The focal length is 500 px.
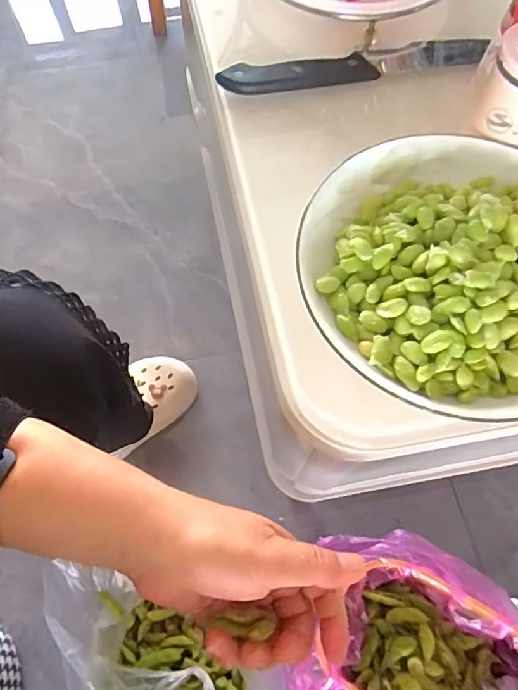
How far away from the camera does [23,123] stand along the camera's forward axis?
0.995 meters

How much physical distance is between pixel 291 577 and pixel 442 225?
20.9cm

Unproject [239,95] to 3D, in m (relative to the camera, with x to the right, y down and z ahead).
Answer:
(-0.016, -0.191, 0.377)

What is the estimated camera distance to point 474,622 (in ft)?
1.714

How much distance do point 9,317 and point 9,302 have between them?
0.034 feet

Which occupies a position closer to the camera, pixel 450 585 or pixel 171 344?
pixel 450 585

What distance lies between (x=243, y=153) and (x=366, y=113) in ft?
0.341

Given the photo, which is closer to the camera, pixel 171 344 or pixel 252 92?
pixel 252 92

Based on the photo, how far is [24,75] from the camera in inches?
41.70

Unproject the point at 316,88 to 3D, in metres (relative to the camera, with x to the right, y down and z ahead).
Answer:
(0.044, -0.199, 0.386)

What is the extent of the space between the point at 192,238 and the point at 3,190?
1.277 feet

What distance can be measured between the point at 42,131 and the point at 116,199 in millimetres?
240

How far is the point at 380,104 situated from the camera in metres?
0.401

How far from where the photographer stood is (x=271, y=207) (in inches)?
18.24

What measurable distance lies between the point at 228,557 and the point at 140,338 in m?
0.589

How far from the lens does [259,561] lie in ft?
0.813

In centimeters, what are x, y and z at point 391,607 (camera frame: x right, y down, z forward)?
(13.6, 27.3, 53.2)

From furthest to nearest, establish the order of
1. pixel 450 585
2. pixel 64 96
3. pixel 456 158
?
pixel 64 96 → pixel 450 585 → pixel 456 158

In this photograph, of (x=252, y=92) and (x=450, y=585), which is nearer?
(x=252, y=92)

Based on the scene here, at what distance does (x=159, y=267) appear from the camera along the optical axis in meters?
0.854

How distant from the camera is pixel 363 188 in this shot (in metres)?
0.323

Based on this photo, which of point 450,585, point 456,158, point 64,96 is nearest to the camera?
point 456,158

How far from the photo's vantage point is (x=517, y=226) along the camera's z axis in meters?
0.287
